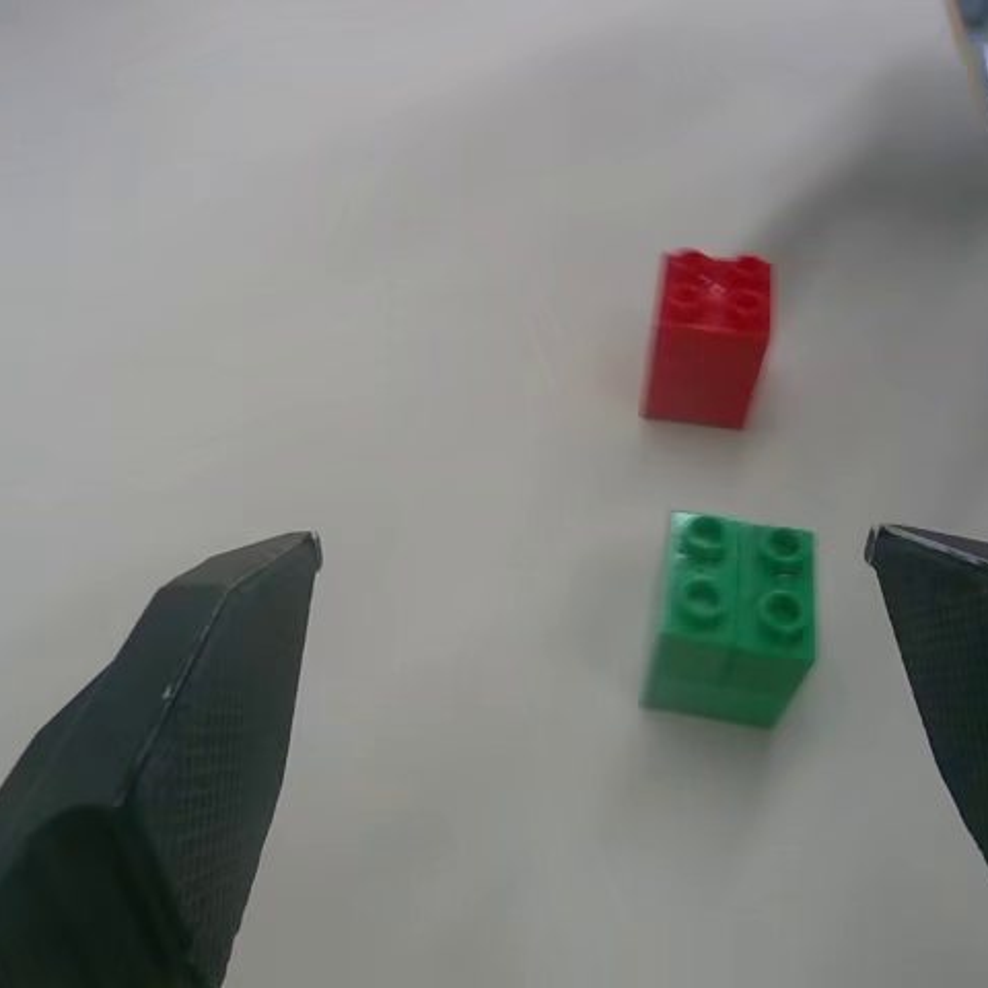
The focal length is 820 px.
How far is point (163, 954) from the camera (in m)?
0.063
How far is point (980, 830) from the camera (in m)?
0.079
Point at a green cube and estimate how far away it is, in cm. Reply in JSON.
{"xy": [733, 618], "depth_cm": 16.7}
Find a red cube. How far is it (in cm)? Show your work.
Position in the image: (711, 336)
Edge pixels: (699, 425), (720, 257)
Apparent size = sqrt((720 - 699)**2 + (425 - 257)**2) = 169 px
Real size ~ 4.8 cm
Distance = focal length * real size / apparent size = 820 * 4.8 / 169 = 23.3 cm
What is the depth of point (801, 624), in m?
0.162
